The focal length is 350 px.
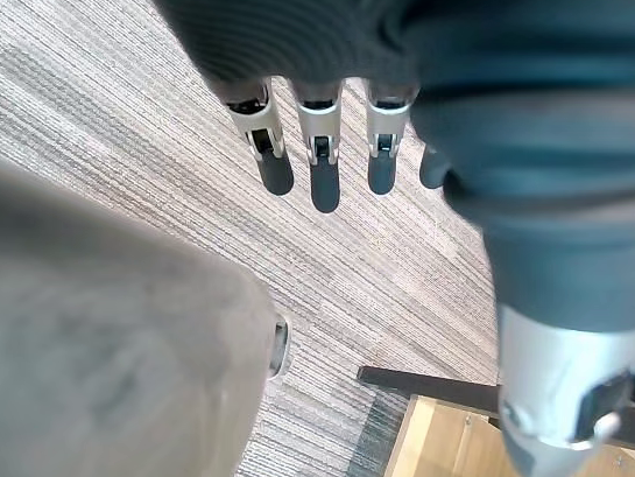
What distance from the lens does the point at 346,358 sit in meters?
0.474

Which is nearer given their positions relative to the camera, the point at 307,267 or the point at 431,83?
the point at 431,83

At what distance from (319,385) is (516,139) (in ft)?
1.493

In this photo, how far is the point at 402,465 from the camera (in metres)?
0.373

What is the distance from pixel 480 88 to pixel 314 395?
1.497ft

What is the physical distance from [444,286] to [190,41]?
0.583m

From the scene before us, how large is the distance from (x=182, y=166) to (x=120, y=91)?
0.316 feet

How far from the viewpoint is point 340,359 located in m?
0.470

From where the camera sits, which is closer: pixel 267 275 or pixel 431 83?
pixel 431 83

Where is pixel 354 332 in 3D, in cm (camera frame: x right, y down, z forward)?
(5.3, 13.4, 48.8)

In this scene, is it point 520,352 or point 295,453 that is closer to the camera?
point 520,352

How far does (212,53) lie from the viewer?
7.0cm

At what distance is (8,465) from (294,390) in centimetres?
35.3

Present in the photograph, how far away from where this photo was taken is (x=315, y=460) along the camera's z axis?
16.78 inches

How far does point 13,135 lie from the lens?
0.357 meters

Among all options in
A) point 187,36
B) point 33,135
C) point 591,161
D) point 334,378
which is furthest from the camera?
point 334,378

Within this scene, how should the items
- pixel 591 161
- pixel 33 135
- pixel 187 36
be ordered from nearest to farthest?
pixel 591 161
pixel 187 36
pixel 33 135

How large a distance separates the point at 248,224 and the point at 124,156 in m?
0.148

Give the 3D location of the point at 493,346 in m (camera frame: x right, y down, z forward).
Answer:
(0.326, 0.201, 0.619)

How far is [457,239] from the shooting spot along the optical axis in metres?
0.623

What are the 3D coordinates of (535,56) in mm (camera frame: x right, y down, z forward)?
(24, -20, 39)

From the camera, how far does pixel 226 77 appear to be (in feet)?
0.251

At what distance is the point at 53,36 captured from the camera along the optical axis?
387 millimetres
